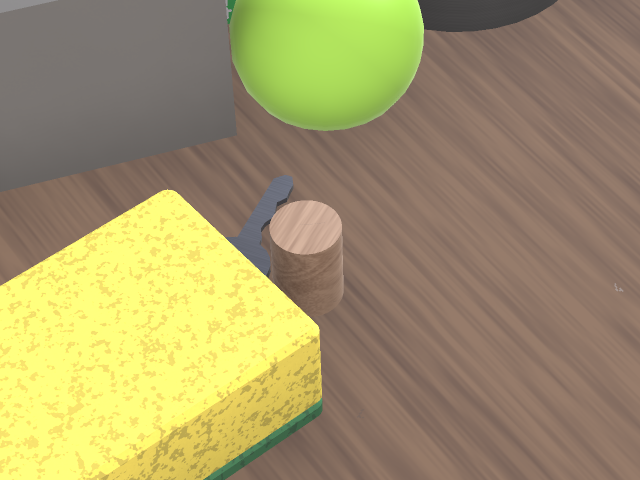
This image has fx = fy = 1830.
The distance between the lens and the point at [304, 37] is 0.578m.
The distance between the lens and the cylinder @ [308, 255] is 0.546m.
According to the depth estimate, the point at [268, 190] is 0.600m from the camera.
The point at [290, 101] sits 0.590m from the camera.
